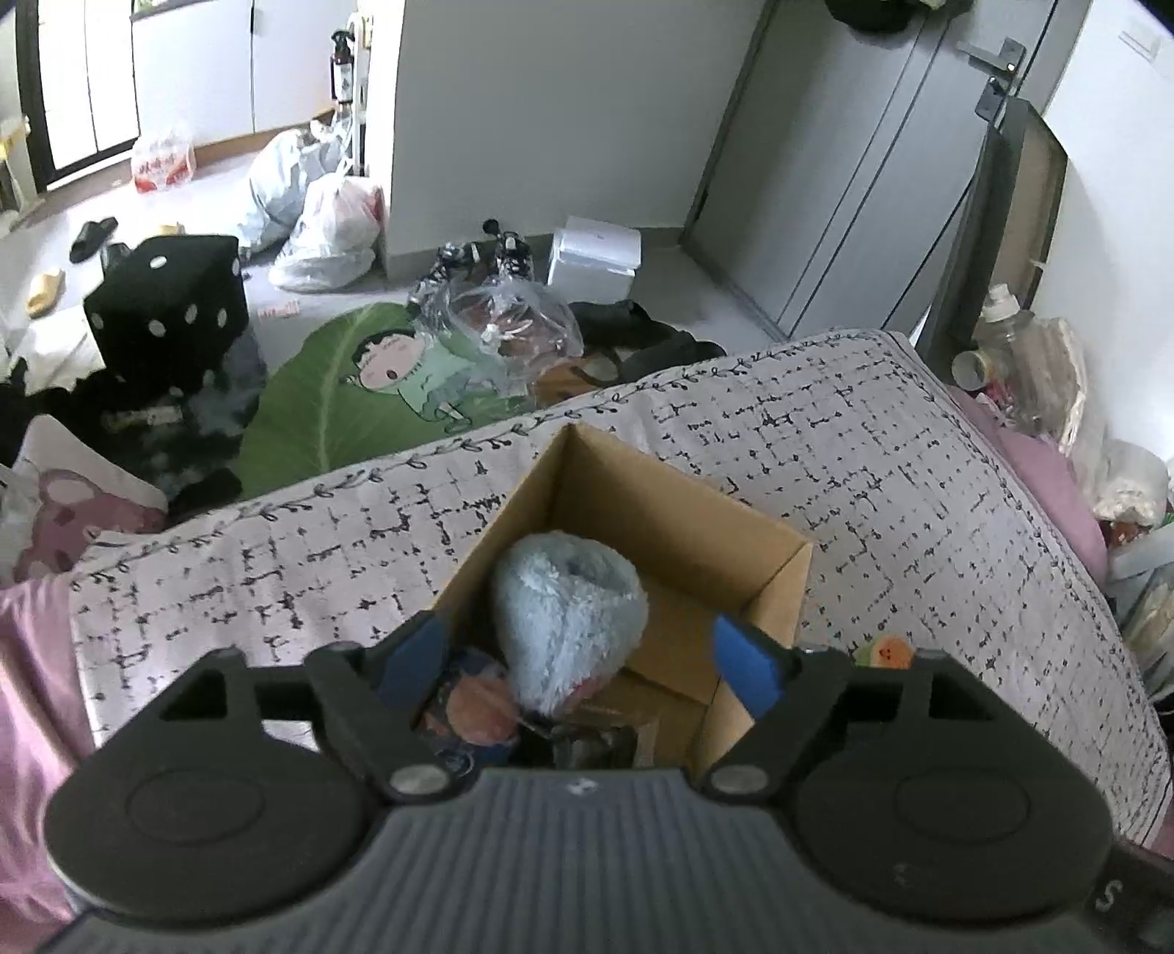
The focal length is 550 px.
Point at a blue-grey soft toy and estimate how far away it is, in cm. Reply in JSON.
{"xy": [569, 601], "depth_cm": 23.9}
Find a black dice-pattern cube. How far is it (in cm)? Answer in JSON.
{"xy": [169, 310], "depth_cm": 72.4}
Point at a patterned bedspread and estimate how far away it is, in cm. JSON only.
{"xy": [837, 435], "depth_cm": 46.9}
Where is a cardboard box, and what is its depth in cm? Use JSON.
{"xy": [706, 555], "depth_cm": 31.1}
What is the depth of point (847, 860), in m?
0.043
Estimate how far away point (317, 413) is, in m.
0.917
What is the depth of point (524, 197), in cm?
120.2
